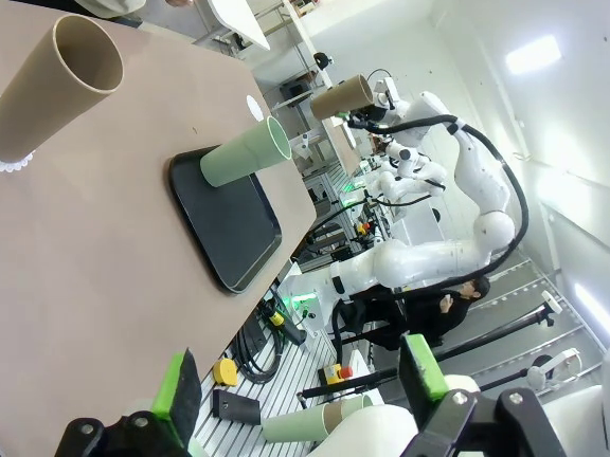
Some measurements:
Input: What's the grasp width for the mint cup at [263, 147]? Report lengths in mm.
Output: 68 mm.
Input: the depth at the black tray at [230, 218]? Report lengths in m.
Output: 0.738 m.
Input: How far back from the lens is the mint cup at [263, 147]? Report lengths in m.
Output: 0.646 m.
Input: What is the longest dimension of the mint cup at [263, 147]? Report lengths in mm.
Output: 171 mm.
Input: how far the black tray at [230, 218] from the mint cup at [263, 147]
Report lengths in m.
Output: 0.169 m.
